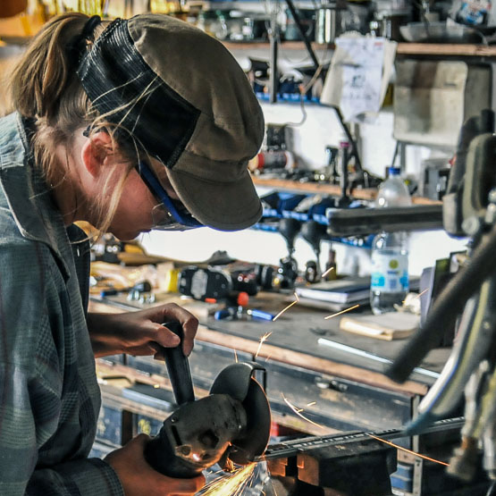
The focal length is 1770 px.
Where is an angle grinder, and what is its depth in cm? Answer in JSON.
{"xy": [210, 419], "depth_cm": 200.3}
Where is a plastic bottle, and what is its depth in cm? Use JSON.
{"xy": [390, 250], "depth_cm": 389.5}
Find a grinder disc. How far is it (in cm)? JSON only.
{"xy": [254, 412], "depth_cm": 205.5}
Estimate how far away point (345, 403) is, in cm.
333.7
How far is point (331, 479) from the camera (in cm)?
200.0
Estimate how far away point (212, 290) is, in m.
3.922
